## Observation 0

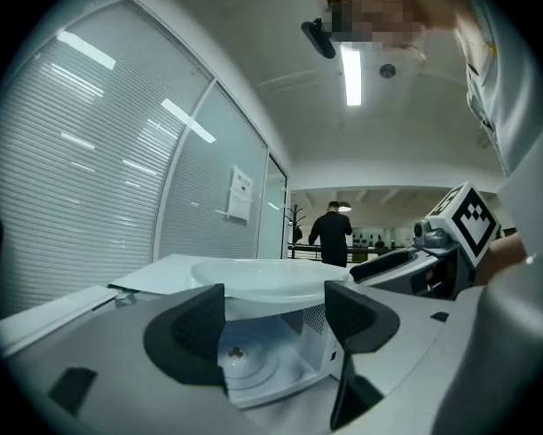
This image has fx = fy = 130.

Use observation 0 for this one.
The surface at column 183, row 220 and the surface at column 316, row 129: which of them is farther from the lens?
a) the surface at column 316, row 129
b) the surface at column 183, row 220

a

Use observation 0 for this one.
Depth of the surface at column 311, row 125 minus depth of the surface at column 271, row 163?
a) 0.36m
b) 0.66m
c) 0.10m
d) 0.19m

a

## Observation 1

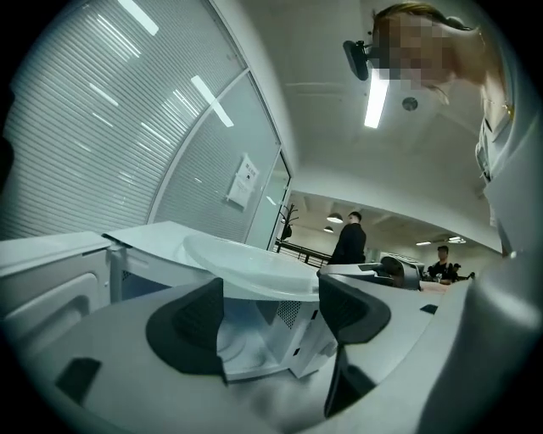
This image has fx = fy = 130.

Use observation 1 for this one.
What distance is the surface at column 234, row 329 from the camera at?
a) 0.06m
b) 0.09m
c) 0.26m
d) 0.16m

c

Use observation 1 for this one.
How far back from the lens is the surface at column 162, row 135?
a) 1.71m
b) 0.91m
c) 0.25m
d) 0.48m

d

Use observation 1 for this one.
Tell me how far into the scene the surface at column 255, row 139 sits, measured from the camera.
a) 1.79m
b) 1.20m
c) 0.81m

b

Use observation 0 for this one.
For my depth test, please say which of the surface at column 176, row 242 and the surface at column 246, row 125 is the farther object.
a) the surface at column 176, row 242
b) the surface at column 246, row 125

b

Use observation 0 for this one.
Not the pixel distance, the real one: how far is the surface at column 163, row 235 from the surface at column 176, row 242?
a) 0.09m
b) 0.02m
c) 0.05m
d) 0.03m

a

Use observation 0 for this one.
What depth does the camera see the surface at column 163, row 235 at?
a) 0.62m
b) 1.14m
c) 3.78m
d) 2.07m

a

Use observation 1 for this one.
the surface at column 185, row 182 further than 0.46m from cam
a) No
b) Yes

b

